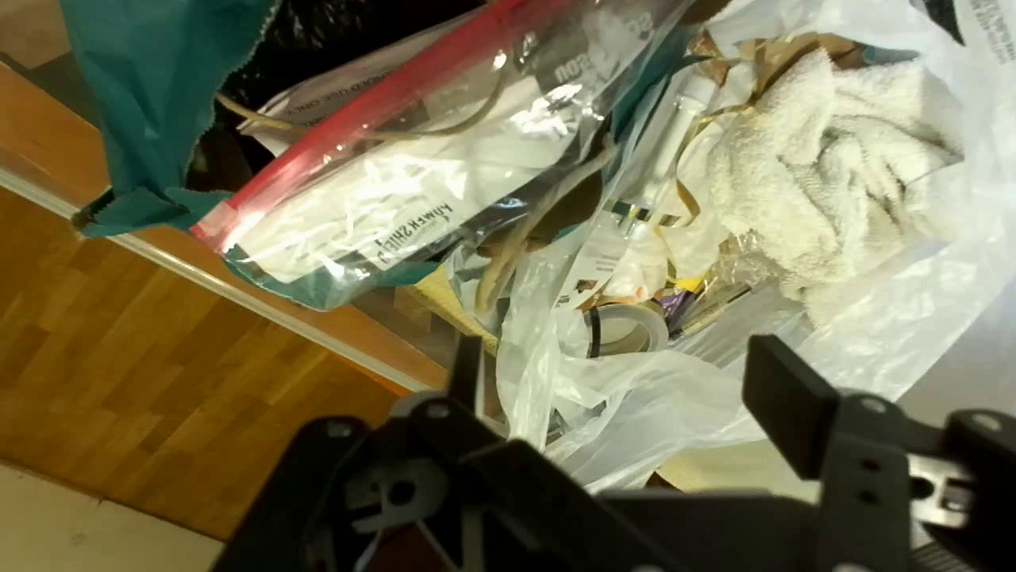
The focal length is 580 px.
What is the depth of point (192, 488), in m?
2.21
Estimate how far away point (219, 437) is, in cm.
204.1
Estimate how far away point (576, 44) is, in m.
0.24
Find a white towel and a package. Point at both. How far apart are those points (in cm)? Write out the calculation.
White towel: pixel (816, 161), depth: about 34.4 cm
Package: pixel (467, 137), depth: about 24.6 cm
Gap in the image plane: about 19.9 cm
Depth gap = 34.4 - 24.6 = 9.8 cm
Straight-line distance = sqrt(gap in the image plane^2 + depth gap^2) = sqrt(19.9^2 + 9.8^2) = 22.2 cm
